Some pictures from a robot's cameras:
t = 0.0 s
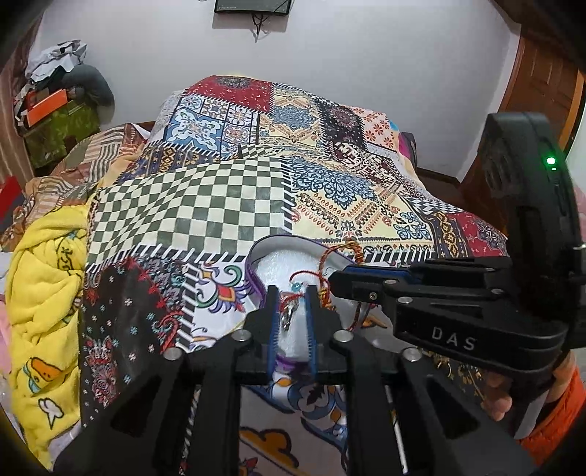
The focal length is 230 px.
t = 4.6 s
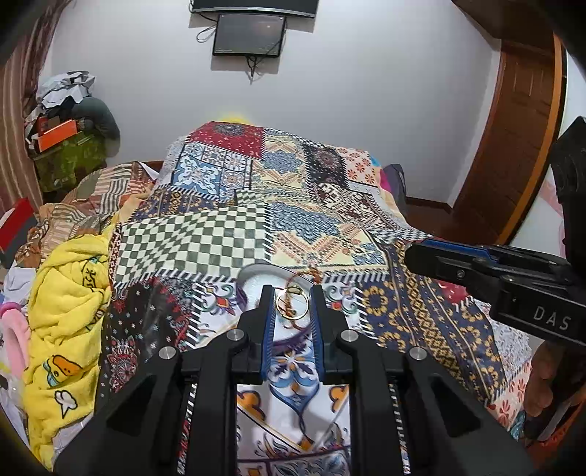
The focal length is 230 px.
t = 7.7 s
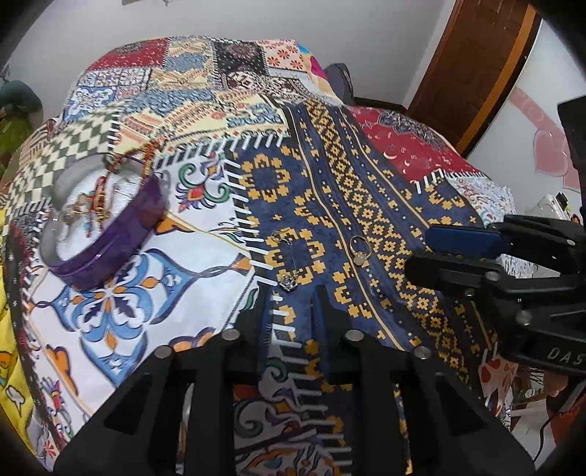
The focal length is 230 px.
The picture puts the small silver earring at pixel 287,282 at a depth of 0.137 m.
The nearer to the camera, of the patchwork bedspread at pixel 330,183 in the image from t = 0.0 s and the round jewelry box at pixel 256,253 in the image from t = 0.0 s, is the round jewelry box.
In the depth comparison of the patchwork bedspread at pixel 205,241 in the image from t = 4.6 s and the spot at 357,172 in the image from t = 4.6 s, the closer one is the patchwork bedspread at pixel 205,241 in the image from t = 4.6 s.
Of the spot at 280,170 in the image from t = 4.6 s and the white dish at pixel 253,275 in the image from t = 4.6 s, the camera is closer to the white dish at pixel 253,275 in the image from t = 4.6 s.
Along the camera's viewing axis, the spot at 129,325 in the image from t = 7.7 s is 0.094 m out.
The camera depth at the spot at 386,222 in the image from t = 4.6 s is 0.592 m.
